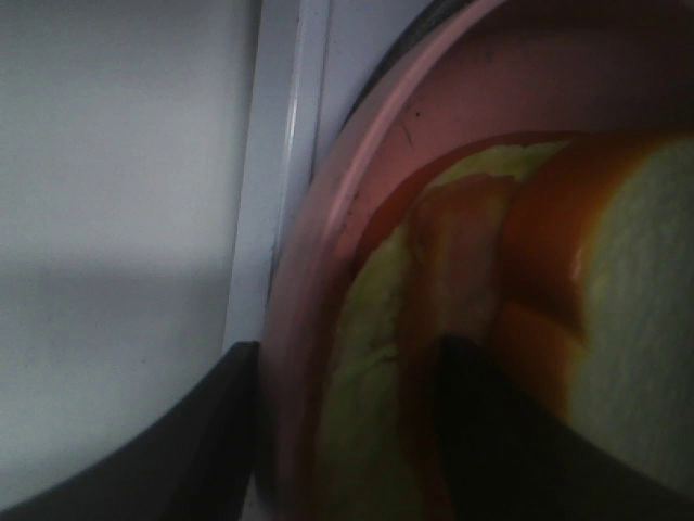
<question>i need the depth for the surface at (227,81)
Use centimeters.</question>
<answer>About 17 centimeters.</answer>
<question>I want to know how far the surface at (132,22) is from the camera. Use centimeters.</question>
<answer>About 16 centimeters.</answer>
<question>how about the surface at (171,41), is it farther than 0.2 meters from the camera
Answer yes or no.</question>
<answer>No.</answer>
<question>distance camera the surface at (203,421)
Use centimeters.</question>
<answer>About 8 centimeters.</answer>
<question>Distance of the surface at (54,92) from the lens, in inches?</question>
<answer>About 6 inches.</answer>
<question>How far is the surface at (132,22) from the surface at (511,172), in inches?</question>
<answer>About 5 inches.</answer>
